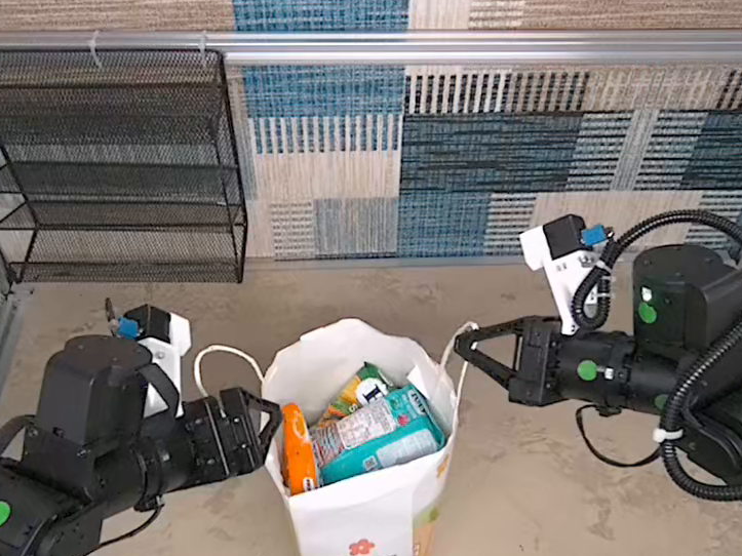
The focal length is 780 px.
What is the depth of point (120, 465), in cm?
53.1
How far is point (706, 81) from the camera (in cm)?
105.8
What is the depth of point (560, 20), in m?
0.984
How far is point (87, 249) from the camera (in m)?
1.241
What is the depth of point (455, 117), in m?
1.095
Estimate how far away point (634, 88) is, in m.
1.067
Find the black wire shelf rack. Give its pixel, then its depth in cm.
(84, 165), 112.4 cm
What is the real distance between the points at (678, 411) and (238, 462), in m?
0.320
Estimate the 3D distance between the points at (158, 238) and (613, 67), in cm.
71.1
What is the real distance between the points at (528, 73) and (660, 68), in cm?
17.8
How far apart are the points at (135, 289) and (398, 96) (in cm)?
49.8
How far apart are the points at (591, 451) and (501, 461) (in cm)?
40.7
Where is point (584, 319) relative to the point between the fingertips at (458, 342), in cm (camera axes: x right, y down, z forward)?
8.5, -1.8, -8.2
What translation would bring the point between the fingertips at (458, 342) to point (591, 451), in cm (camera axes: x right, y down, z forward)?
9.6, 8.6, -6.6
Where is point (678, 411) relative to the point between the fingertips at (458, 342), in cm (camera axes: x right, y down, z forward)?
12.2, 4.5, -16.7
